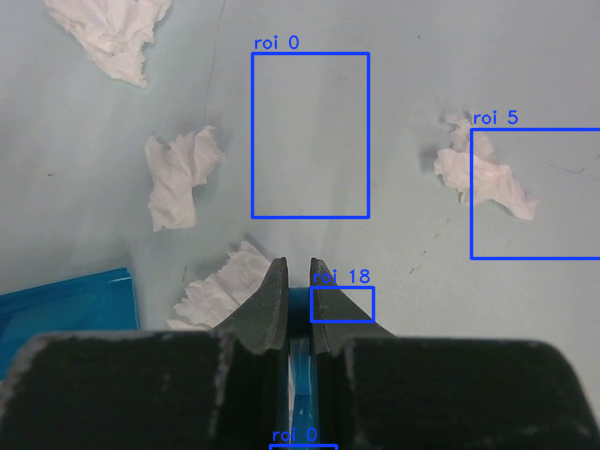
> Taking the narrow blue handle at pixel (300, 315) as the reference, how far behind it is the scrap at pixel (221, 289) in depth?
~15.3 cm
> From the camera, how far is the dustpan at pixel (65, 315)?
~23.5 cm
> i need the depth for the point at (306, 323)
~8.6 cm
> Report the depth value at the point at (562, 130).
~28.1 cm
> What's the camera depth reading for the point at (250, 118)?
~26.8 cm
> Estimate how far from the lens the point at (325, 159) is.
~26.5 cm
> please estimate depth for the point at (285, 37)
~28.1 cm
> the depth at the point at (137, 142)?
~25.9 cm
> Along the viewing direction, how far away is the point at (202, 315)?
~24.0 cm
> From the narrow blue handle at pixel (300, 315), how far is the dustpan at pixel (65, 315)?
~21.3 cm
